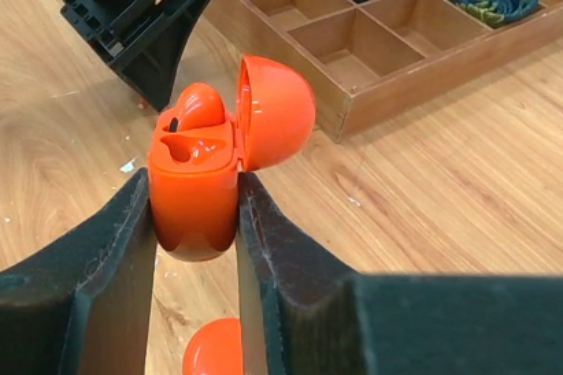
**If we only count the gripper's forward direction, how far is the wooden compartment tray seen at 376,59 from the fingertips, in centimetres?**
Around 25.7 centimetres forward.

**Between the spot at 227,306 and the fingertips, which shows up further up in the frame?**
The fingertips are further up in the frame.

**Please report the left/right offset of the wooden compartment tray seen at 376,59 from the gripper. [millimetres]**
My estimate is 142 millimetres right.

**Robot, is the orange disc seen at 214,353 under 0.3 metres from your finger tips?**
Yes

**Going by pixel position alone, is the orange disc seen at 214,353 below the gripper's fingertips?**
Yes.

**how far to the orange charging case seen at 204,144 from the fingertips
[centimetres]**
approx 2.5 centimetres

